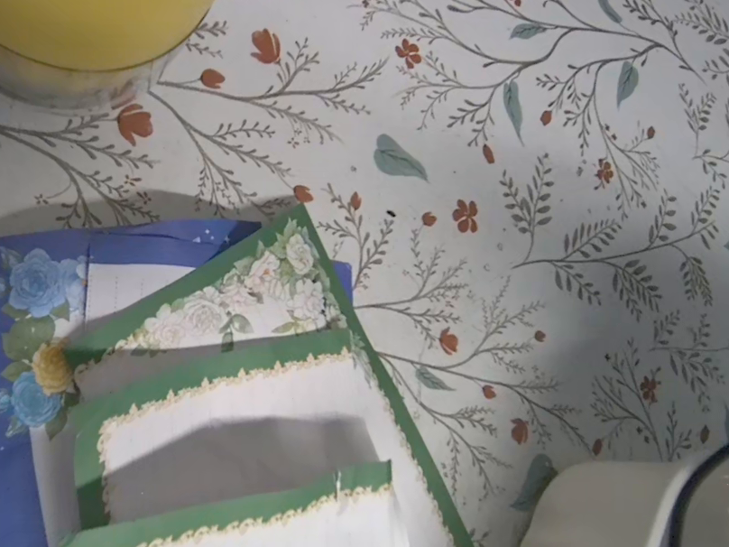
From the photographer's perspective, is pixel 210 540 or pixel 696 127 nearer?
pixel 210 540

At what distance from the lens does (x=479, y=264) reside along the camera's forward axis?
32.7cm

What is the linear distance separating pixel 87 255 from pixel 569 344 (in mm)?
253

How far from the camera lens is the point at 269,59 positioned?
271mm

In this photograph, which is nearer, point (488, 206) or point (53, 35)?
point (53, 35)

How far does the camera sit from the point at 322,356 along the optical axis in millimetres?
254

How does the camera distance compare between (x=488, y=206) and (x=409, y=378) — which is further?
(x=488, y=206)

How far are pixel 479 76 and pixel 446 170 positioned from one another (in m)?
0.057

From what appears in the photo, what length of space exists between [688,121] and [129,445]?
0.391m

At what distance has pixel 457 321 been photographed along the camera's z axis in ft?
1.028

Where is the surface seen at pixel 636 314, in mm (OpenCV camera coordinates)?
(138, 21, 389)

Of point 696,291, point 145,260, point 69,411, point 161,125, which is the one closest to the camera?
point 69,411

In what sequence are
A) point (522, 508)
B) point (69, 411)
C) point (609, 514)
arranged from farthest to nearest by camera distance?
point (522, 508), point (609, 514), point (69, 411)

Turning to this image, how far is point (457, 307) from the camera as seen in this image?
1.032ft

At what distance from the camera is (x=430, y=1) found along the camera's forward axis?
334 mm

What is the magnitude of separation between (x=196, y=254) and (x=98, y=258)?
38mm

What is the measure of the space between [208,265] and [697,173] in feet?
1.096

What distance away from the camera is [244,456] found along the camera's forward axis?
226 millimetres

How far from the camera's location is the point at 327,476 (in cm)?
23.0

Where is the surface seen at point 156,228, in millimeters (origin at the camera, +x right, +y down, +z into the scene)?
(-77, -16, 213)

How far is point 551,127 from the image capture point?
0.372 m

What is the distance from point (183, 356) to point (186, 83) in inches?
4.24

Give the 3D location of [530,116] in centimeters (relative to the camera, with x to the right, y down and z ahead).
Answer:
(8.0, -7.8, 36.3)
